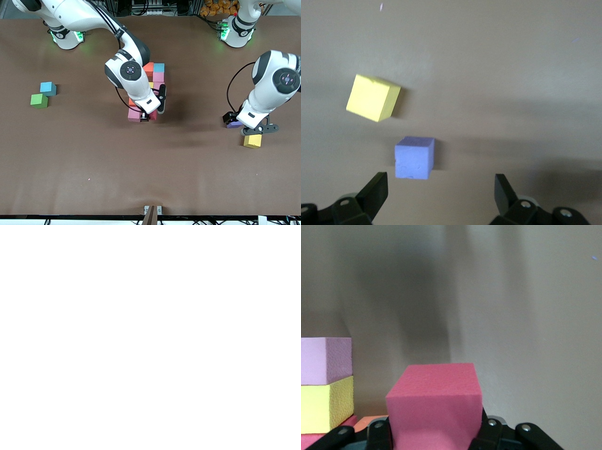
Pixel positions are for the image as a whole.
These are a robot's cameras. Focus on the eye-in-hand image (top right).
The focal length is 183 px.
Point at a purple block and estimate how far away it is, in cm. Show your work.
Location: (414, 157)
Edges: (413, 178), (415, 136)
Size in the image = sqrt((415 - 413)^2 + (178 - 136)^2) = 42 px
Physical size ≈ 7.9 cm
Depth = focal length * physical size / size in the image = 183 * 7.9 / 42 = 34.4 cm
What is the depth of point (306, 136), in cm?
37.5
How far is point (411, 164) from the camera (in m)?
0.319
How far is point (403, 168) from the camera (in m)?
0.321
